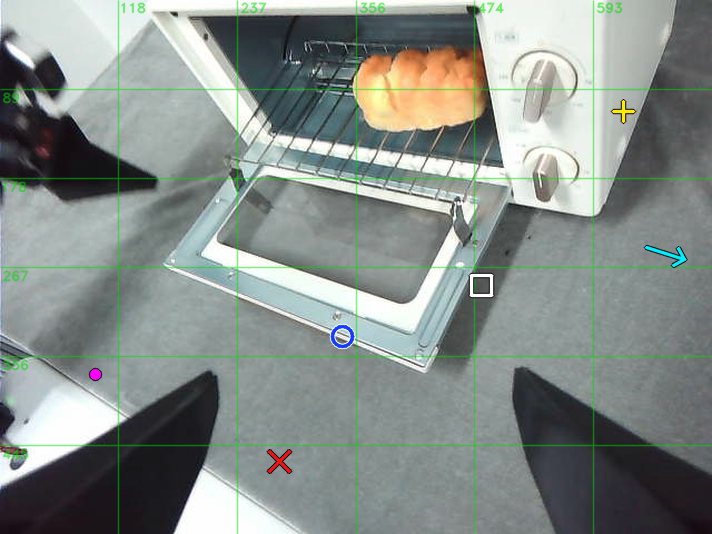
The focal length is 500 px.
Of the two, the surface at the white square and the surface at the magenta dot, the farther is the surface at the magenta dot.
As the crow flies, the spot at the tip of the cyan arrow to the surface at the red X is 33.3cm.
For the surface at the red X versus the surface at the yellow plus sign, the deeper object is the surface at the red X.
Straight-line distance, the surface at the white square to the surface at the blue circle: 12.1cm.
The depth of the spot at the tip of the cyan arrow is 35.9cm.
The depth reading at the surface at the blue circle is 38.2cm.
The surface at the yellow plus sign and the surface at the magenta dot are 51.3cm apart.
